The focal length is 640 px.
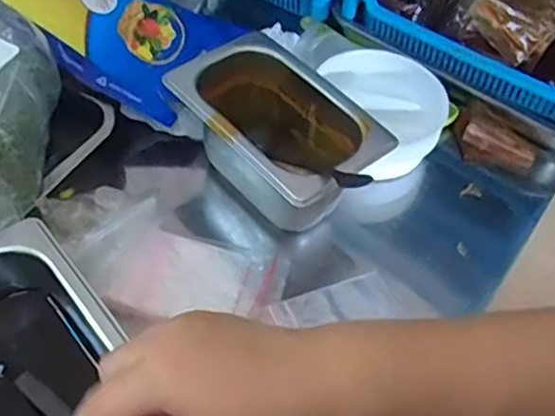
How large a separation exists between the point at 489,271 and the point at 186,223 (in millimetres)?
401

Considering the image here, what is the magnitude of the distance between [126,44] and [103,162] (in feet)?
0.381

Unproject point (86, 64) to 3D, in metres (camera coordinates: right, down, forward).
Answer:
(-0.174, -0.131, 0.581)

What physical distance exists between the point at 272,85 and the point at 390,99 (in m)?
0.125

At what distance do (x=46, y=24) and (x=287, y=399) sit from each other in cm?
41.3

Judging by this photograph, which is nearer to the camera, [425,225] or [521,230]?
[521,230]

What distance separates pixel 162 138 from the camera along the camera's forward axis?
623mm

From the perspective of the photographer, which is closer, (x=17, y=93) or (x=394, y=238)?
(x=17, y=93)

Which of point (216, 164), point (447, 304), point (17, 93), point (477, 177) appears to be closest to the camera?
point (17, 93)

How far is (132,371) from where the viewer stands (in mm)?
306

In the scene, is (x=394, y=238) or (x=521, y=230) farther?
(x=394, y=238)

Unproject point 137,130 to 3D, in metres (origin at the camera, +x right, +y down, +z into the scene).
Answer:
(-0.138, -0.076, 0.628)

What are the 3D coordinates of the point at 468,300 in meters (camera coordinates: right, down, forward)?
(0.269, 0.130, 0.904)

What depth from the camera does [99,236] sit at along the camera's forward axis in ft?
1.612

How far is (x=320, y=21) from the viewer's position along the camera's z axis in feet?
2.386

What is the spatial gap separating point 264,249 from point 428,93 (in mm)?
216

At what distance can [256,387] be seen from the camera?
0.308 meters

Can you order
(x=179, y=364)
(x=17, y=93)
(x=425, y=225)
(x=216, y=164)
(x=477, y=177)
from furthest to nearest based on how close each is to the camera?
(x=425, y=225), (x=477, y=177), (x=216, y=164), (x=17, y=93), (x=179, y=364)

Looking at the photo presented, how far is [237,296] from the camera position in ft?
1.723

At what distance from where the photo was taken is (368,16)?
26.57 inches

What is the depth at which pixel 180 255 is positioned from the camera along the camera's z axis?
534 mm

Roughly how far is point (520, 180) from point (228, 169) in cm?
30.1

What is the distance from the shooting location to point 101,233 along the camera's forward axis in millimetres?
493
